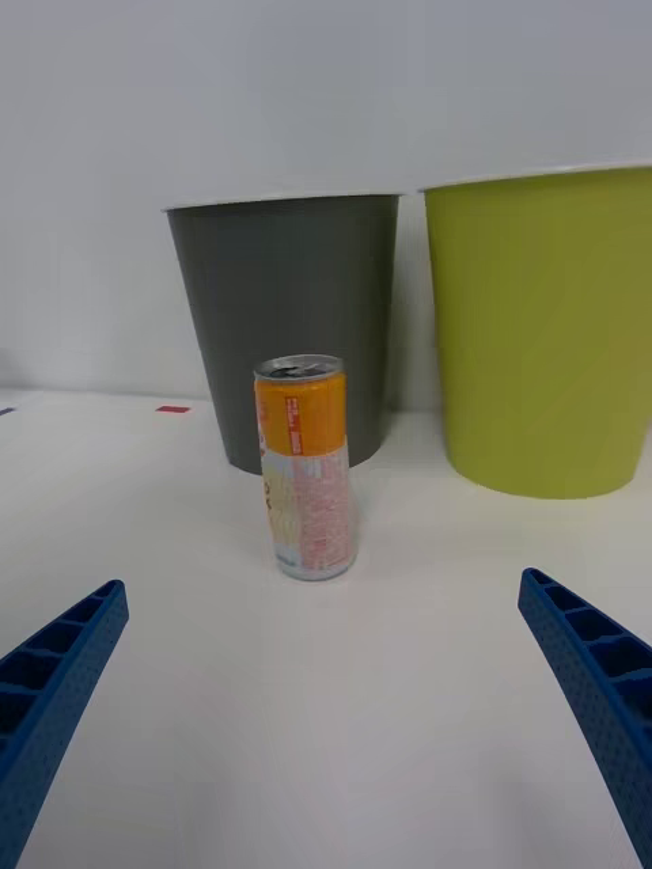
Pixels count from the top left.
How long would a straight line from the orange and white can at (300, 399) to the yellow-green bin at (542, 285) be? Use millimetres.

185

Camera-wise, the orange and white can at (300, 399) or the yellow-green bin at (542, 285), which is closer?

orange and white can

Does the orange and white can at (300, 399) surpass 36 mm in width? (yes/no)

Yes

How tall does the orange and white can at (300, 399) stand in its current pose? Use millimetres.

135

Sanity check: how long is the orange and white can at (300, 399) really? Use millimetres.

139

